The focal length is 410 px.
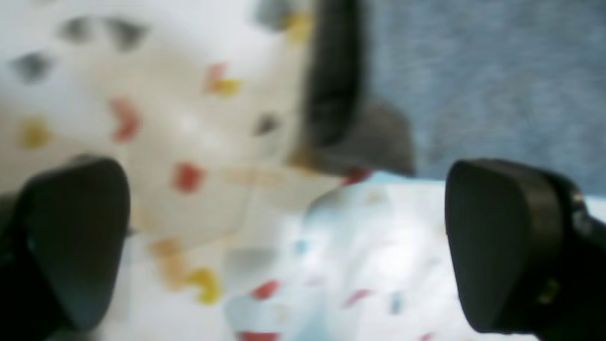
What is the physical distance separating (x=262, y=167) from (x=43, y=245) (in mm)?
69

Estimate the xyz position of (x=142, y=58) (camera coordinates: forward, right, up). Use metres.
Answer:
(0.112, -0.044, 0.030)

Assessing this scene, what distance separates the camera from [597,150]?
16.4 cm

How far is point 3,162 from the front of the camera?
0.340 feet

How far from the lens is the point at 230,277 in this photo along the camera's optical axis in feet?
0.409

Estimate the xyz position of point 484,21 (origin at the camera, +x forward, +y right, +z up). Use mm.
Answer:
(145, 62, 50)

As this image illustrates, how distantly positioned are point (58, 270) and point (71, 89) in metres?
0.058

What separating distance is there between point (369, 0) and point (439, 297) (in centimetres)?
10.7

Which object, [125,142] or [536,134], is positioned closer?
[125,142]

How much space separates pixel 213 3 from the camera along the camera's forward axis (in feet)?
0.383

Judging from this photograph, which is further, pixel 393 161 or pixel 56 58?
pixel 393 161

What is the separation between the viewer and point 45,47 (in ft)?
0.344

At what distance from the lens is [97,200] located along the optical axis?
81 mm

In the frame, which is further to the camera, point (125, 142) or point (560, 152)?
point (560, 152)

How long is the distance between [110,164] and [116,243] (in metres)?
0.018

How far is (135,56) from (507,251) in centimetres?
10.1

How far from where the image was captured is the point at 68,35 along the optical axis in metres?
0.106

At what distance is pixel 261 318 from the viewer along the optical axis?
0.129m

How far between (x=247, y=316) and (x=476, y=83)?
112 mm

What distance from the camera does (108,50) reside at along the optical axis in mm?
109

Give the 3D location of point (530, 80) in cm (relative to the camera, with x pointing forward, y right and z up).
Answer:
(15.3, 8.3, 3.2)
